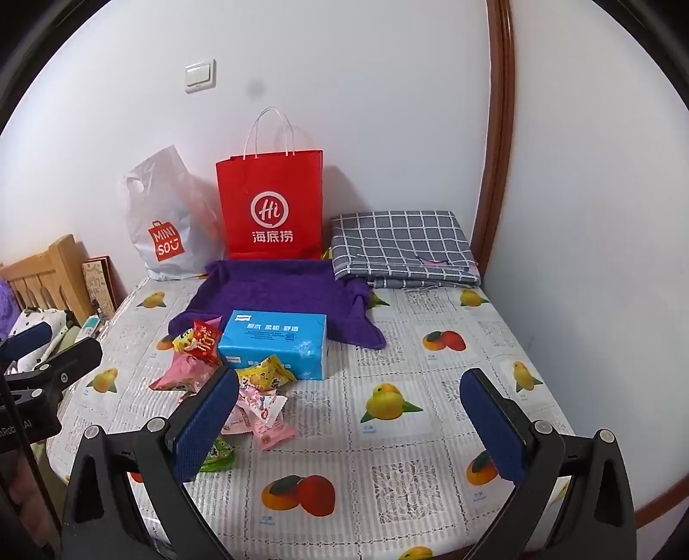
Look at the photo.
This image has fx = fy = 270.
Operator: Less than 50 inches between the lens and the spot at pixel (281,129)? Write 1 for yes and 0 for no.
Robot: 1
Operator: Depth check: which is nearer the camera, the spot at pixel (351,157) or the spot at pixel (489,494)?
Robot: the spot at pixel (489,494)
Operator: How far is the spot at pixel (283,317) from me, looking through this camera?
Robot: 15.6 inches
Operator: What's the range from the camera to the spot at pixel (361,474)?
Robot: 10.1 inches
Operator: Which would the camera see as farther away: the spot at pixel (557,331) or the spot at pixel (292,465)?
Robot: the spot at pixel (557,331)
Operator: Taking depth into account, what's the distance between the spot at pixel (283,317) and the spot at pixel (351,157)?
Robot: 17.8 inches
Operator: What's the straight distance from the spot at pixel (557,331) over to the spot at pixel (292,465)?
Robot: 23.2 inches
